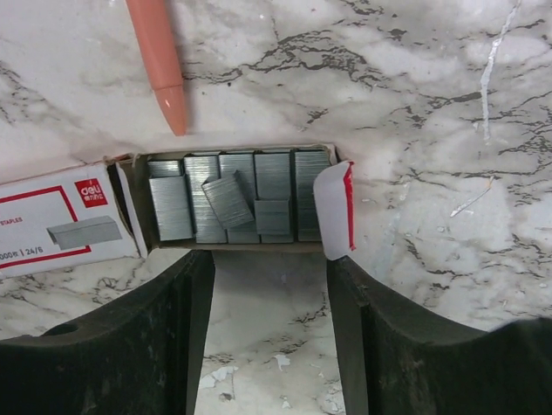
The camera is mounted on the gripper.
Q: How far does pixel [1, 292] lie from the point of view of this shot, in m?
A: Roughly 0.174 m from the viewpoint.
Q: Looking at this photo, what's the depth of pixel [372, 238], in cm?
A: It's 14.7 cm away.
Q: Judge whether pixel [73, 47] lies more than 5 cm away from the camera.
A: Yes
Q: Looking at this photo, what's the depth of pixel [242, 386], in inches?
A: 7.2 in or so.
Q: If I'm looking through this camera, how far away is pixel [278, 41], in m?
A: That's 0.124 m.
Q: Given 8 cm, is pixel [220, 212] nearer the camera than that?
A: No
